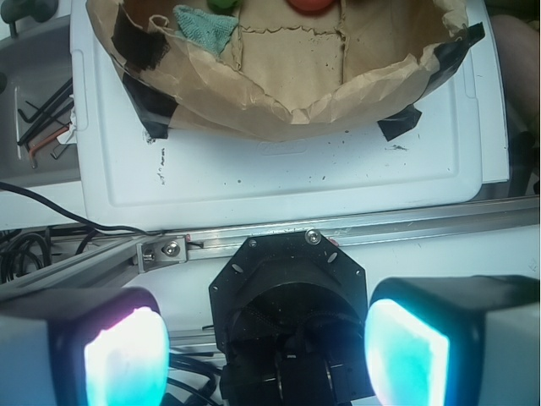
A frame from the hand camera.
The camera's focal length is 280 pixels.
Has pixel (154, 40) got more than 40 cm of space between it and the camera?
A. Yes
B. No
B
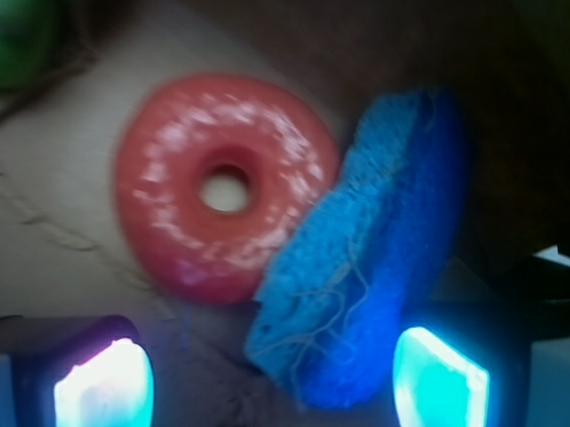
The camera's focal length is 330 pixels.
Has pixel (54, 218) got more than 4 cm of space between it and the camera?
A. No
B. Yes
B
